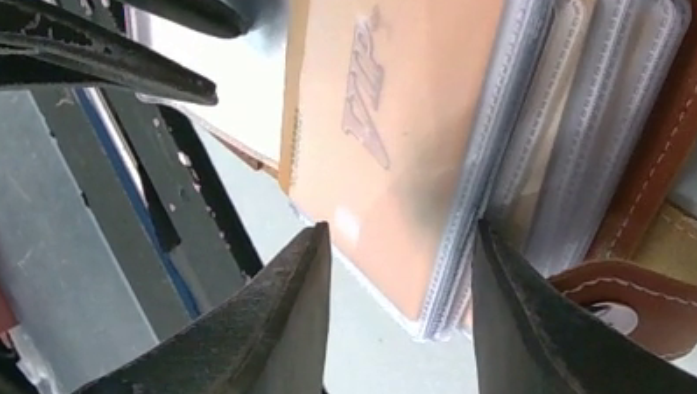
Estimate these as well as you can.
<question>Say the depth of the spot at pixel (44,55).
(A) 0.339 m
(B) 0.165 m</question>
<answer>(B)</answer>
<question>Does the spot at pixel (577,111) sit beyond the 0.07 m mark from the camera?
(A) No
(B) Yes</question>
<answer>(B)</answer>
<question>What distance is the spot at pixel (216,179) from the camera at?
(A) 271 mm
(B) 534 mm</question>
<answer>(A)</answer>
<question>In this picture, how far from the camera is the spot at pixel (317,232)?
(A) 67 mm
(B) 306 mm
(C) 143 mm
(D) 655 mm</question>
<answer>(C)</answer>
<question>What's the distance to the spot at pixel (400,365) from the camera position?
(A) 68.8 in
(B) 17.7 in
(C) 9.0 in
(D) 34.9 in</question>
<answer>(C)</answer>
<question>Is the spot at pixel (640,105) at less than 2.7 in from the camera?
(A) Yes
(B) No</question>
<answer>(B)</answer>
